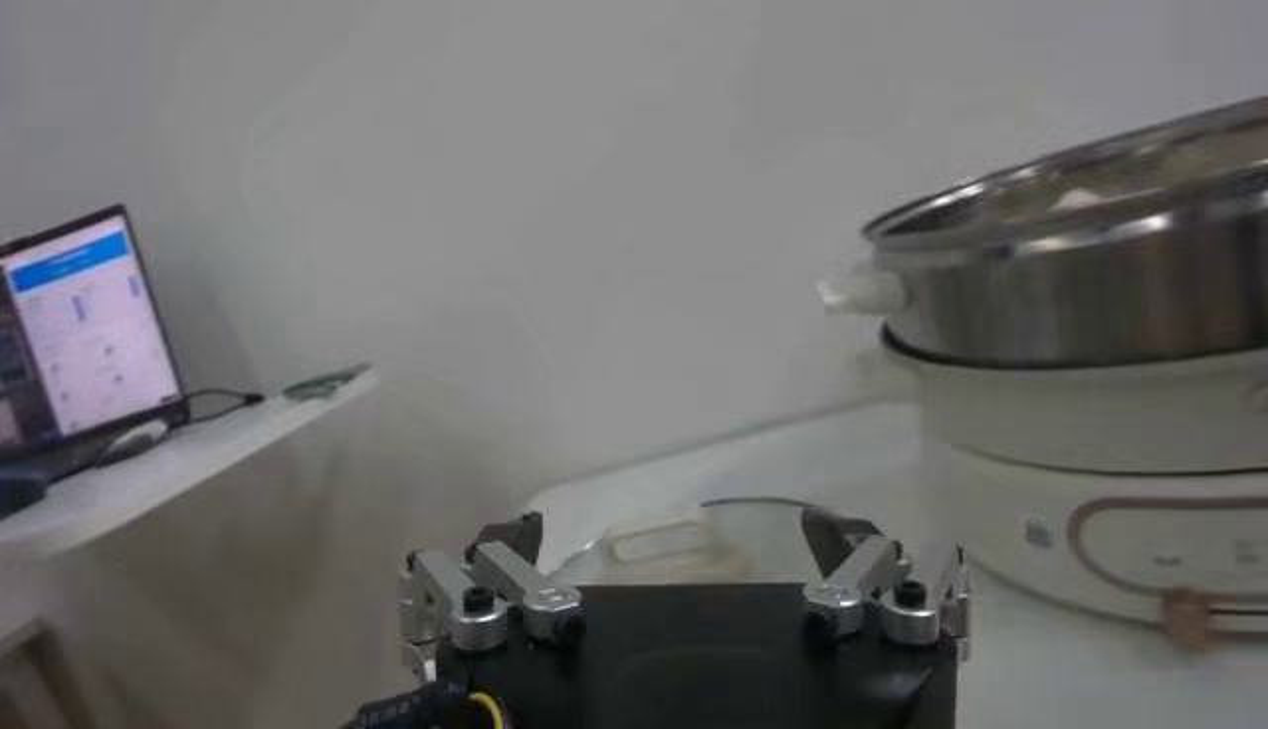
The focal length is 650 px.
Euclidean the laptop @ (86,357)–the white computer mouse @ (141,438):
21.8cm
